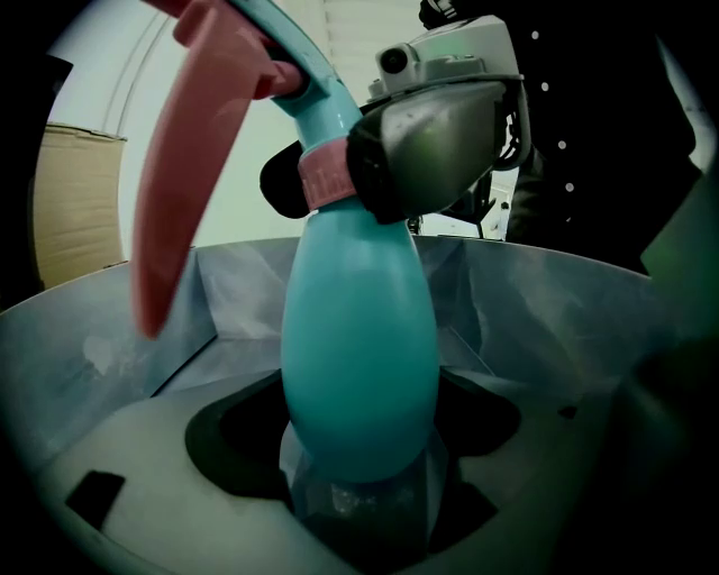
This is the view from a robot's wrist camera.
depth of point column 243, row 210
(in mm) Around 701 millimetres.
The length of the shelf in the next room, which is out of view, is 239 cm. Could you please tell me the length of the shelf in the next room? 239 cm
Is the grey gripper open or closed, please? Closed around something
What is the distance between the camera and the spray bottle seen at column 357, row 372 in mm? Around 54 millimetres.
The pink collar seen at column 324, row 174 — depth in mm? Around 58 millimetres.
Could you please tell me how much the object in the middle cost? I'm sorry, but I can't tell its price from a photo.
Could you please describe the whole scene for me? A teal spray bottle with a pink trigger and collar stands upright in the middle of the view, with a grey, black-tipped gripper around its neck. Around it are the greyish walls and pale floor of a large container. Behind, there is a person in dark clothing with light buttons on the right and a brown cardboard-like panel on the left.
